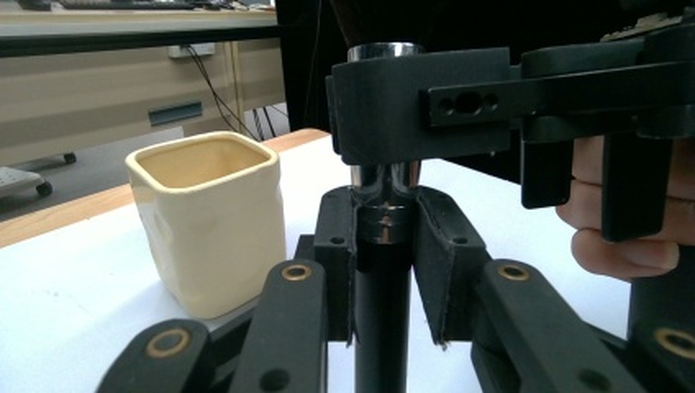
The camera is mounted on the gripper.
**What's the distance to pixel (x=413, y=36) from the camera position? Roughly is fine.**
~8 cm.

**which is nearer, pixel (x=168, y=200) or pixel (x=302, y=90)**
Pixel (x=168, y=200).

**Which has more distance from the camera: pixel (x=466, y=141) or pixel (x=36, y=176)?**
Pixel (x=36, y=176).

